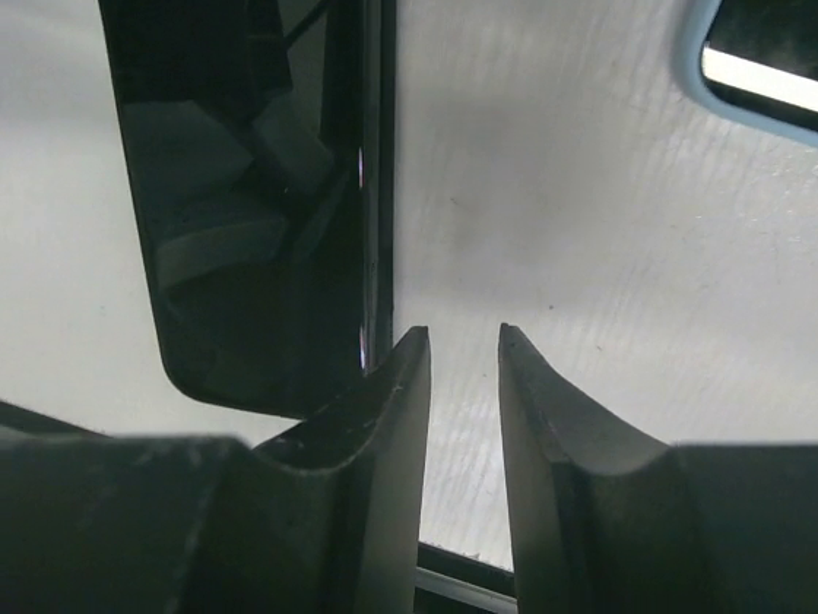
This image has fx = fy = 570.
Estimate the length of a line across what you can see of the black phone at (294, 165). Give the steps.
Actual span ≈ 7.6 cm
Opposite edges: (127, 165), (392, 165)
Span in pixels = 392 - 127 = 265 px
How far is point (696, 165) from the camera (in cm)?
14.7
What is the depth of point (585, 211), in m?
0.16
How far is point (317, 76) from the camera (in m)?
0.14
